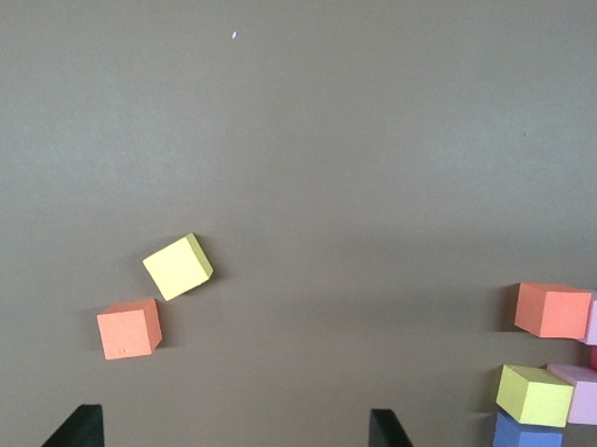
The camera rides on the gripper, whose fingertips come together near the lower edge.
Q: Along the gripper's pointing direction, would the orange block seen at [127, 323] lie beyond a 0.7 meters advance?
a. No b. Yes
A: a
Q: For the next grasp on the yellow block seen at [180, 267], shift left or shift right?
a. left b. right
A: a
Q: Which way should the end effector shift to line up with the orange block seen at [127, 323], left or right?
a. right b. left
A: b
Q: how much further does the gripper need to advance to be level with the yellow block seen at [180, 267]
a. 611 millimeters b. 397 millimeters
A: b
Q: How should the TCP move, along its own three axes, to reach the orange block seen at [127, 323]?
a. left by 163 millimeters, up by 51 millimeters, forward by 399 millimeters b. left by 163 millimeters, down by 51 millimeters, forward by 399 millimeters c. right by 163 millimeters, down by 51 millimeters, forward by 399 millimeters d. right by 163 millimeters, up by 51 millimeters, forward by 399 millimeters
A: b
